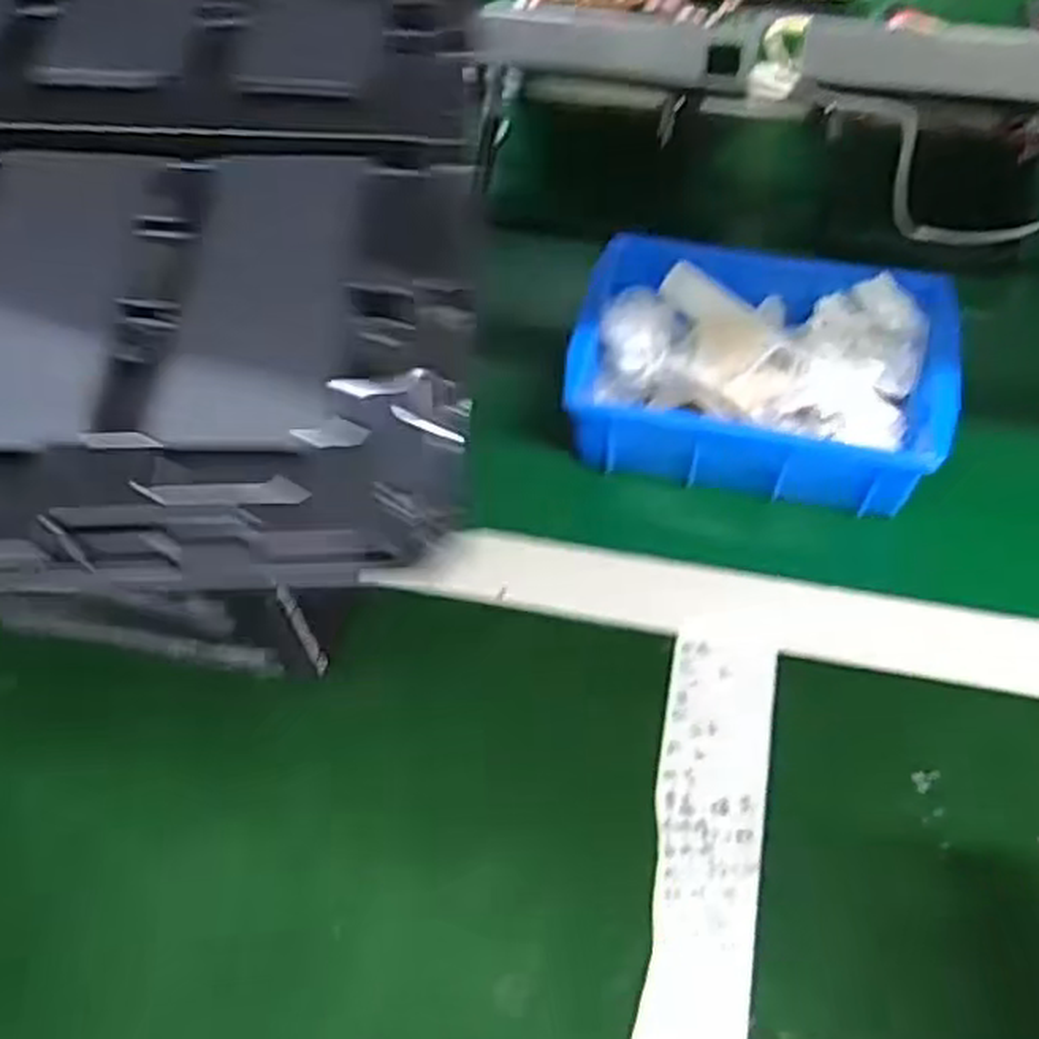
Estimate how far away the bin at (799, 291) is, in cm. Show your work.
Endpoints: (565, 354), (961, 407)
Real size ≈ 23.1 cm
Size in the image = √((961 − 565)² + (407 − 354)²) = 400 px
Focal length ≈ 940 px
Distance = focal length × real size ÷ size in the image = 940 × 23.1 ÷ 400 = 54.3 cm
